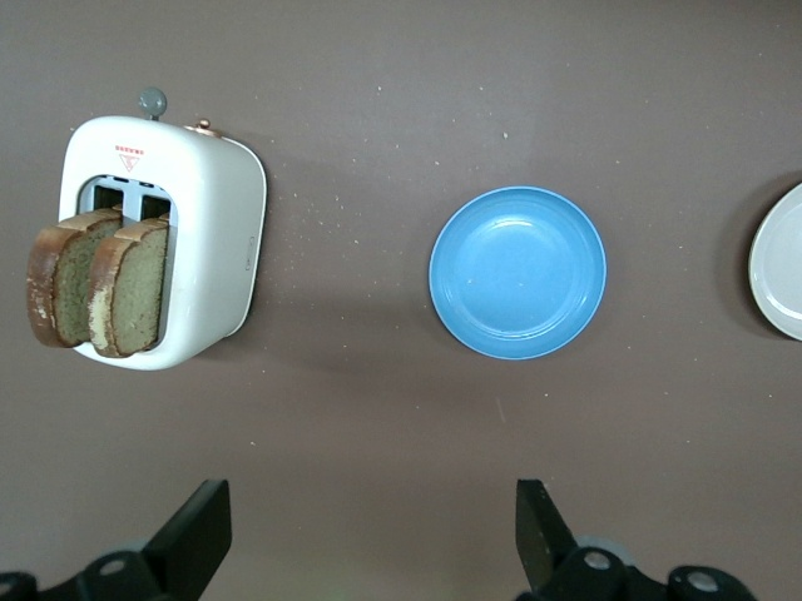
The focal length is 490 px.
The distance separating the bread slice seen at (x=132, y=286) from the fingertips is 0.31 metres.
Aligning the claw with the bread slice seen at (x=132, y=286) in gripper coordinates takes 0.20 metres left and 0.06 metres up.
